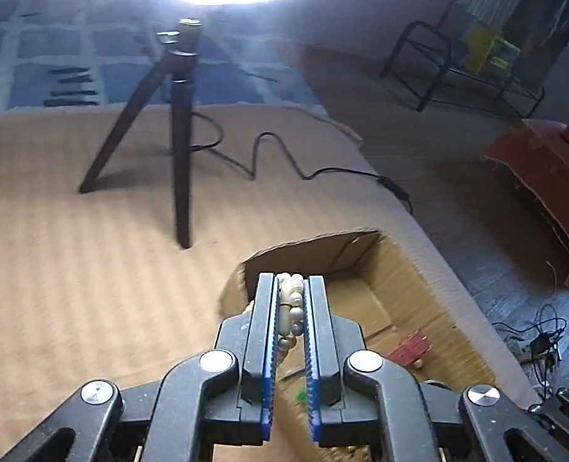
### From this vantage point, how far off is point (30,51) in m?
Point (30,51) appears at a camera distance of 0.481 m.

### Which has more distance from the camera: point (266,377) or point (378,165)?
From the camera's viewpoint, the farther of point (378,165) and point (266,377) is point (378,165).

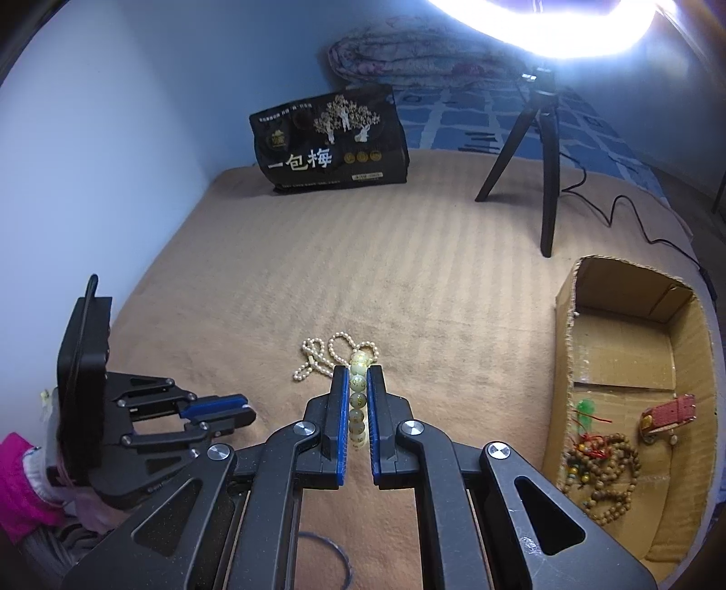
### From this vantage point, how far off is point (562,365) in m?
Point (562,365) appears at a camera distance of 0.154 m.

### Which has more distance from the camera: point (462,169) or point (414,440)?
From the camera's viewpoint, the farther of point (414,440) and point (462,169) is point (462,169).

